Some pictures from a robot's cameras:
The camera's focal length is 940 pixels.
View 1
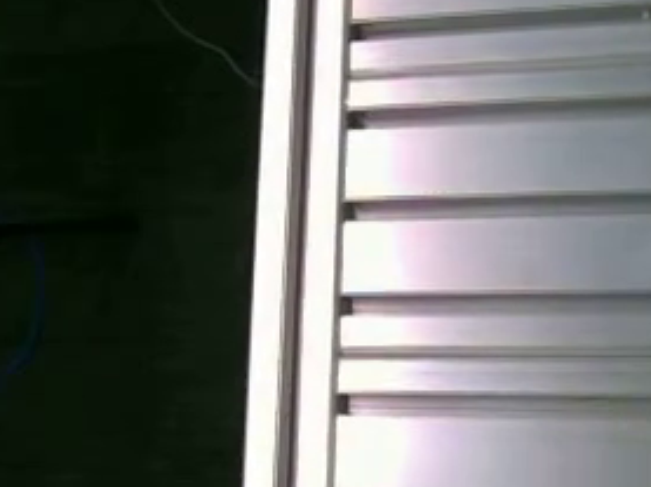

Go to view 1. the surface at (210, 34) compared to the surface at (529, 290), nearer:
the surface at (529, 290)
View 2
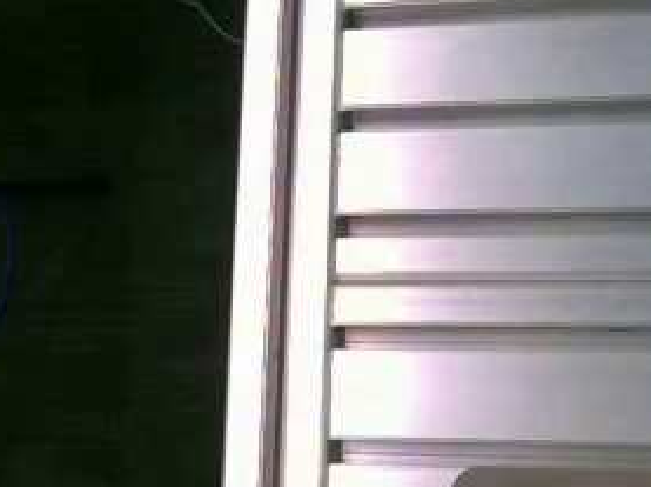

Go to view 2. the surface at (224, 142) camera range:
123 centimetres
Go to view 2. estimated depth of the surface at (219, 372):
117 centimetres
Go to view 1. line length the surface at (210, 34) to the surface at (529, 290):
111 centimetres
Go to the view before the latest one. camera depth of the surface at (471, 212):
36 centimetres
